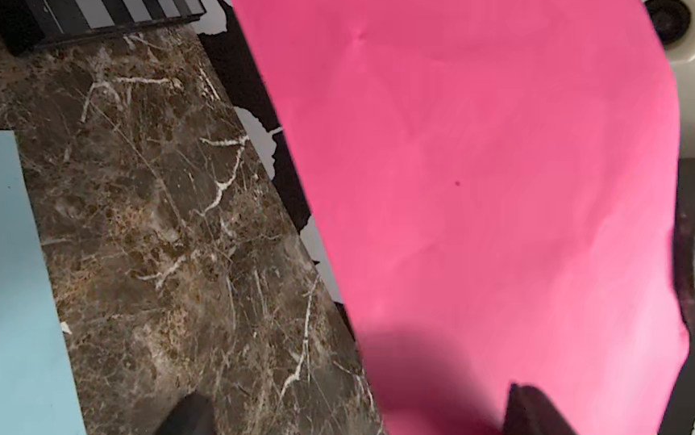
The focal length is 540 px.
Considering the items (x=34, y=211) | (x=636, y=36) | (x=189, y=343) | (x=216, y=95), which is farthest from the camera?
(x=216, y=95)

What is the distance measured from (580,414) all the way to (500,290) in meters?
0.034

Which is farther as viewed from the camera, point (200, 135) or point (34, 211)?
point (200, 135)

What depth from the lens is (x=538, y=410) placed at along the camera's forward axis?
0.301 feet

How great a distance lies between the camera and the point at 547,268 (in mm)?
114

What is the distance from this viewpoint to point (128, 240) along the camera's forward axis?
0.375 m

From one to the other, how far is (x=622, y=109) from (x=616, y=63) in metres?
0.012

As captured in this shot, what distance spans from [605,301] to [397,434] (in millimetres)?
61

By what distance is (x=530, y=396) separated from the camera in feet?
0.311

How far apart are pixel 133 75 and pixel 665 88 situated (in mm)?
417

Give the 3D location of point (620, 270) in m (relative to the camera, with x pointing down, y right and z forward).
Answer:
(0.010, 0.064, 0.131)

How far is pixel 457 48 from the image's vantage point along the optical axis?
108mm

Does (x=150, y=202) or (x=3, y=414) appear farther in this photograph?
(x=150, y=202)

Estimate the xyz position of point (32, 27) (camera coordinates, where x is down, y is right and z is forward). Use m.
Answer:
(-0.110, -0.194, 0.321)

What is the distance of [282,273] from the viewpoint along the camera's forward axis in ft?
1.911

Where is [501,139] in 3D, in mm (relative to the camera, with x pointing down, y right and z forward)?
(-16, 32, 111)

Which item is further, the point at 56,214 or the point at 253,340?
the point at 253,340

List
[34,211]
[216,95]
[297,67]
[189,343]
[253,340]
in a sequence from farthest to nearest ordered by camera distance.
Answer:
[216,95], [253,340], [189,343], [34,211], [297,67]

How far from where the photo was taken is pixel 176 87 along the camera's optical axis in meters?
0.516

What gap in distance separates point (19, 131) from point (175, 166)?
0.155 m

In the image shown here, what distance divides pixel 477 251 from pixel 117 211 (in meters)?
0.324

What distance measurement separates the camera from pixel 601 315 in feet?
0.413

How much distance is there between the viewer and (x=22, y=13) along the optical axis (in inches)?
12.52
